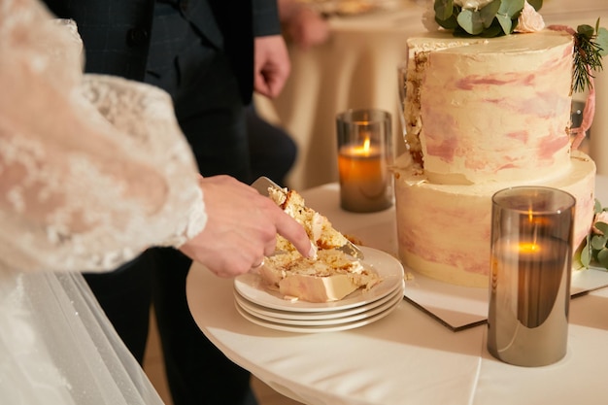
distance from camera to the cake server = 1.37 m
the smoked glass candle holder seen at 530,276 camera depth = 1.16 m
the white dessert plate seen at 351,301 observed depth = 1.26 m
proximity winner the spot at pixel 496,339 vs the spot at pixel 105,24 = the spot at pixel 496,339
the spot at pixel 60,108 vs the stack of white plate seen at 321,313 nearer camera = the spot at pixel 60,108
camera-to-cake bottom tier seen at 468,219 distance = 1.33 m
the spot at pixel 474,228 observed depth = 1.34 m
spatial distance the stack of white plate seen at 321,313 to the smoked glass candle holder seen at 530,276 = 0.21 m
